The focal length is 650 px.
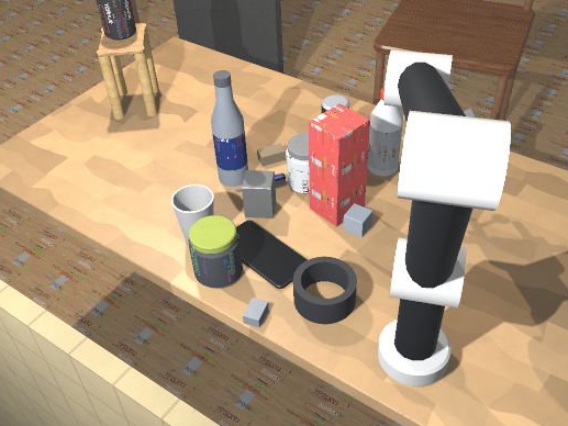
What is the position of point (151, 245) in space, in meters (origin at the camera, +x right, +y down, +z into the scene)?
(-0.237, 0.058, 1.152)

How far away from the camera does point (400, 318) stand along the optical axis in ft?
2.900

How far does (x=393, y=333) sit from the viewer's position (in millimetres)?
952

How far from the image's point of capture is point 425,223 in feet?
2.103

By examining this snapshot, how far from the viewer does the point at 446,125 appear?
549 millimetres

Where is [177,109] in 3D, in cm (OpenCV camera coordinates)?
(-24.1, -23.4, 146.3)

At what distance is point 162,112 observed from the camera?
145.6cm

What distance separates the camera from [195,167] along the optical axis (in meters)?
1.309

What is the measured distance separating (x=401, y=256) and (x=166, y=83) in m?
0.925

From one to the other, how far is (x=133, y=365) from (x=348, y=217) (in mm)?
889

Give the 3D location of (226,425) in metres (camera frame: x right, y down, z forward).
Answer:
(-0.141, 0.526, 1.595)

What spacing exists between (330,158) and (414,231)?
41.5 centimetres

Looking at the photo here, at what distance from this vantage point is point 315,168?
3.689 feet

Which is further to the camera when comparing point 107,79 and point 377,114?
point 107,79

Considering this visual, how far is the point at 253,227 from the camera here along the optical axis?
45.81 inches

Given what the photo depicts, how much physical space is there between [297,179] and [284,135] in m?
0.194

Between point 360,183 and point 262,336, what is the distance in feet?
1.089

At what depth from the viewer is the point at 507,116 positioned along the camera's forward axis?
8.178ft

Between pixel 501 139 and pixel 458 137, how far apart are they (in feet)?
0.113
